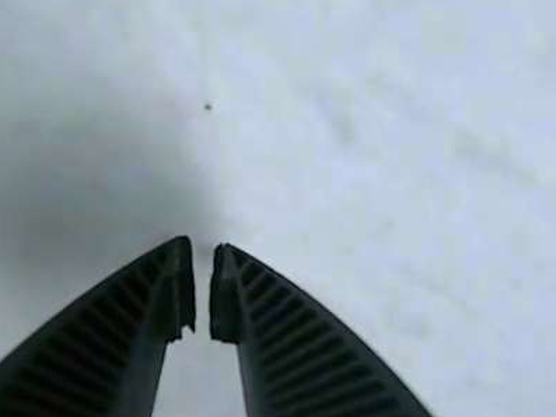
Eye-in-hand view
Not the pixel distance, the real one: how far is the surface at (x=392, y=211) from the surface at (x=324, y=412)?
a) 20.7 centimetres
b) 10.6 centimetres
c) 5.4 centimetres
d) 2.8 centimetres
c
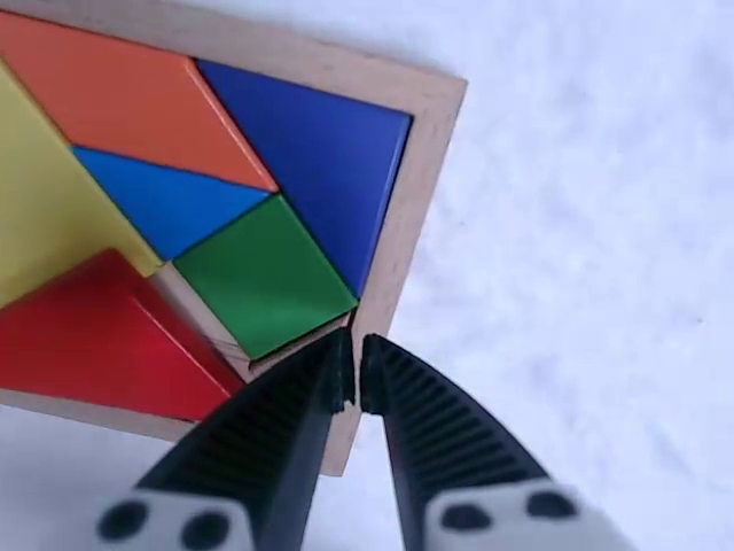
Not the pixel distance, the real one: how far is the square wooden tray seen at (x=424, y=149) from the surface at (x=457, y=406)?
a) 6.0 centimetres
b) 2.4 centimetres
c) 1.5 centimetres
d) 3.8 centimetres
a
